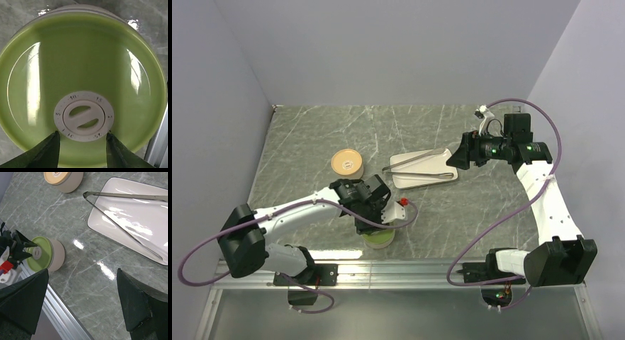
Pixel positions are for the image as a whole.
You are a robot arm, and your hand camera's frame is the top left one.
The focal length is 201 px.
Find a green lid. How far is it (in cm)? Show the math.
Position in the image: (80, 66)
Opposite edges: (0, 124), (152, 53)
Span in the image = √((152 - 0)² + (124 - 53)²) = 168 px
Actual span ≈ 10.9 cm
Depth = focal length · actual span / span in the image = 201 · 10.9 / 168 = 13.0 cm
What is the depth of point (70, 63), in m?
0.122
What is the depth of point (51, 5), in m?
0.166
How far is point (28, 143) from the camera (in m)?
0.149
